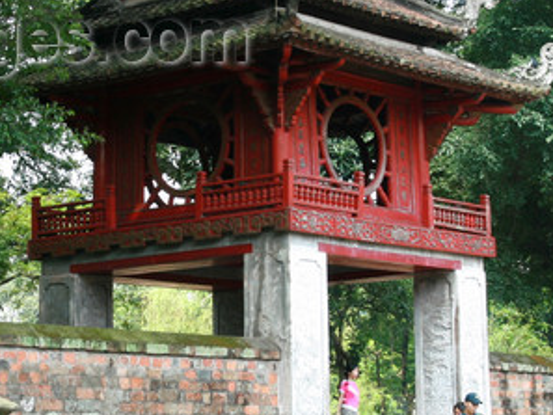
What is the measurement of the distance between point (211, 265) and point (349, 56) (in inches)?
154

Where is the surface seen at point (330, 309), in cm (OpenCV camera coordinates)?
(118, 224, 3125)

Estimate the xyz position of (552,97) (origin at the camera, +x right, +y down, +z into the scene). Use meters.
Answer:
(5.11, -2.03, 27.08)

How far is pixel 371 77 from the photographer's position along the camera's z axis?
21975mm

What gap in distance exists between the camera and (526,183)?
28152 millimetres

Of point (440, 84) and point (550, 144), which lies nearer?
point (440, 84)

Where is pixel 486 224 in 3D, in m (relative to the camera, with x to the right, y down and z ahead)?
(3.36, 0.28, 23.13)

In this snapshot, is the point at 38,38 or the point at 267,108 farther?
the point at 267,108

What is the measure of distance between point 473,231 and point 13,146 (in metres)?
9.45

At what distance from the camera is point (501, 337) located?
37549 mm

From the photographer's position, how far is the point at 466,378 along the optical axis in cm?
2158

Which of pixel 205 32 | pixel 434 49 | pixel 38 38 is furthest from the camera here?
pixel 434 49

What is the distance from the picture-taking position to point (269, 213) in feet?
64.6

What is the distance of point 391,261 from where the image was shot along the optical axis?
69.7 ft

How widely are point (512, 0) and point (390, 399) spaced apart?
13.8 meters

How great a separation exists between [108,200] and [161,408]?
5.54 meters

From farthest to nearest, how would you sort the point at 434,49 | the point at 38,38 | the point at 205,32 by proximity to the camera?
the point at 434,49 > the point at 205,32 > the point at 38,38

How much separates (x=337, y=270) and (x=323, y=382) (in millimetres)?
4332

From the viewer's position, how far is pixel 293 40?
19.4m

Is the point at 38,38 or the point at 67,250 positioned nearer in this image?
the point at 38,38

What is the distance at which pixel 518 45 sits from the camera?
2844cm

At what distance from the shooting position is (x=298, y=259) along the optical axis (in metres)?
19.7

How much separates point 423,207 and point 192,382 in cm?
648
